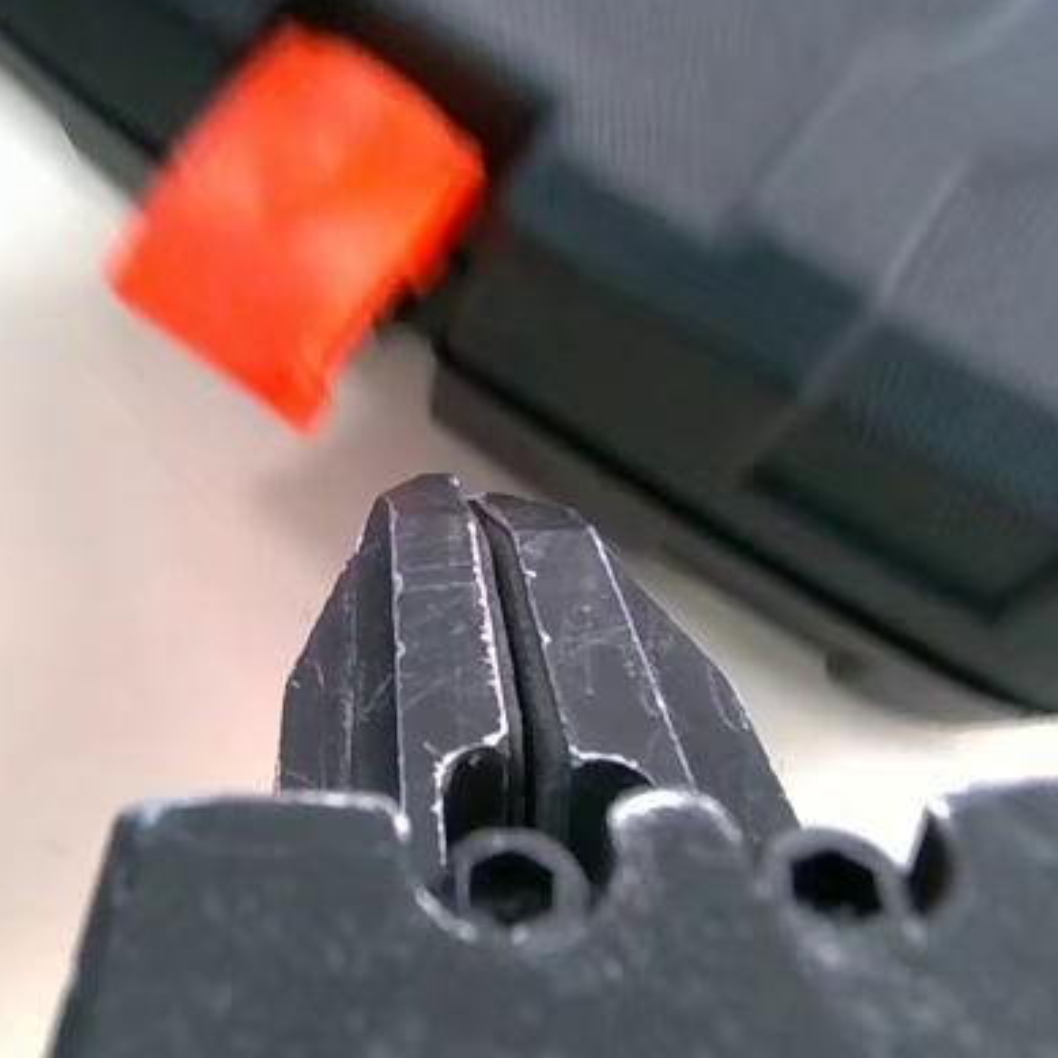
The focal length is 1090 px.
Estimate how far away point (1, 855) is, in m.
0.148
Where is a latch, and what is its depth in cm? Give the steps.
Pixel: (300, 221)
Opposite edges: (200, 357), (403, 77)
Size in the image = sqrt((403 - 200)**2 + (357 - 77)**2) = 346 px
True size ~ 3.7 cm
Distance = focal length * true size / size in the image = 1090 * 3.7 / 346 = 11.7 cm
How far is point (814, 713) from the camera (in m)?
0.155
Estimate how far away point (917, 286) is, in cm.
10.3
